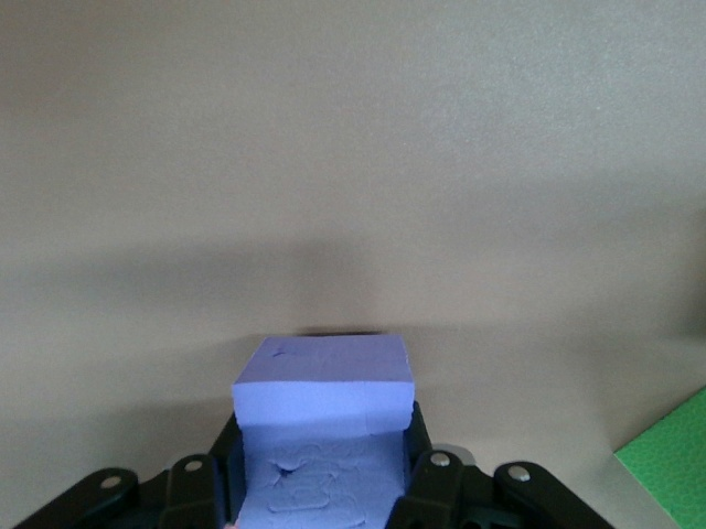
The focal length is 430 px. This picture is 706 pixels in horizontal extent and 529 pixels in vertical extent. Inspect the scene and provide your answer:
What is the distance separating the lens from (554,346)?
0.20 m

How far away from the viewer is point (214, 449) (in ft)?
0.41

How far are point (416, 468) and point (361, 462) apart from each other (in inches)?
0.98

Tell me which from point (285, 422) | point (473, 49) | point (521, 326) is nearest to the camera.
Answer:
point (285, 422)

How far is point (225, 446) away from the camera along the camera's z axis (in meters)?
0.13

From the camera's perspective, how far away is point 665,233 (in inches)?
7.45

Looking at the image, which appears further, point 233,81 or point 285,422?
point 233,81

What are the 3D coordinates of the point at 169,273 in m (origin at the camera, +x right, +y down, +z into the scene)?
(-0.088, 0.004, 0.200)

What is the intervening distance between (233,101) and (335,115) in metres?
0.04

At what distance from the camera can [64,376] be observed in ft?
0.70

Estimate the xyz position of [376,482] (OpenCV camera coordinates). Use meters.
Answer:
(0.006, 0.066, 0.130)

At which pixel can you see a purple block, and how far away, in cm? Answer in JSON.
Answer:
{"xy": [327, 380], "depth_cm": 13.0}

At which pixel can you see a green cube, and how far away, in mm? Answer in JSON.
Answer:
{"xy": [673, 463], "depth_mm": 190}

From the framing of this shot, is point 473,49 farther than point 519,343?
No

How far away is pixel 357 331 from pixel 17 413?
182 millimetres

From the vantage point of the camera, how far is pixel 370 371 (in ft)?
0.45

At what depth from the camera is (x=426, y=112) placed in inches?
7.18

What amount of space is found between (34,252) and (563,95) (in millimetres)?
250

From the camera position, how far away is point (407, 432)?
13.4cm
